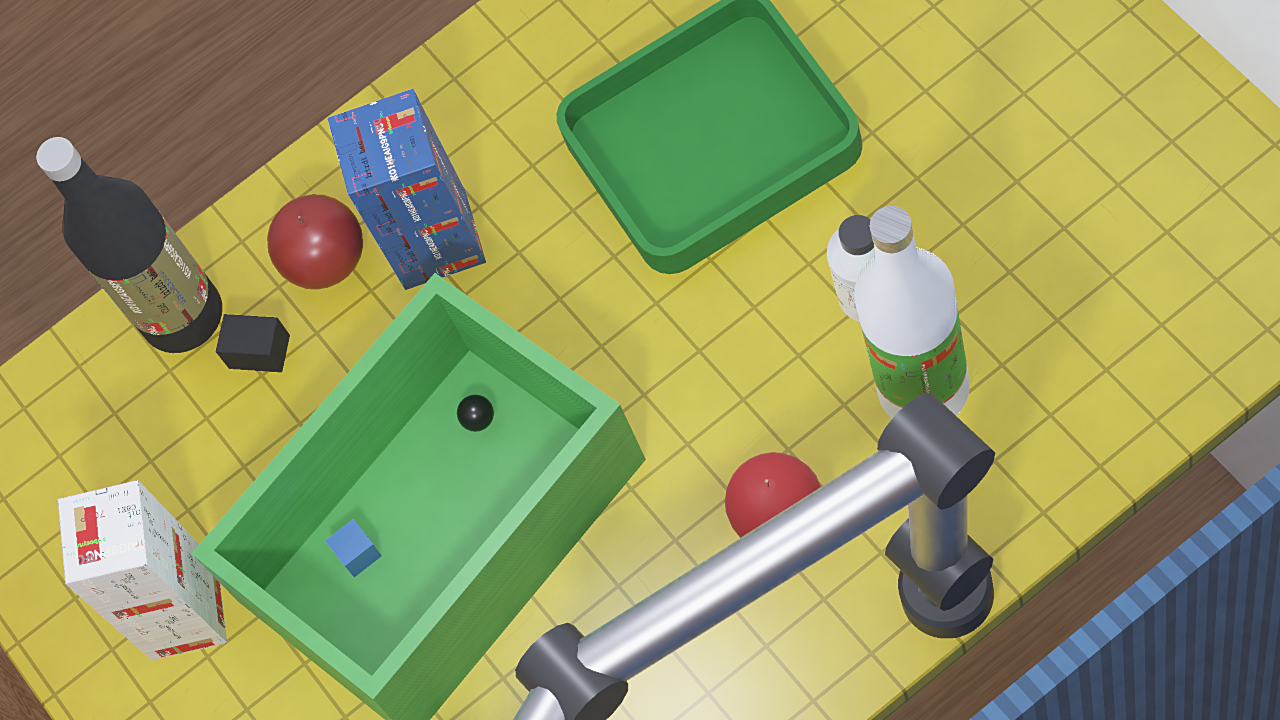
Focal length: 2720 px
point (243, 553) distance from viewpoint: 2.20m
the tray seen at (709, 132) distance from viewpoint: 2.36m
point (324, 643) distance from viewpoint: 2.11m
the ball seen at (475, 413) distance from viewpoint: 2.26m
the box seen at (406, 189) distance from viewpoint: 2.21m
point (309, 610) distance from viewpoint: 2.25m
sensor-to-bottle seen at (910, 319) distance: 2.04m
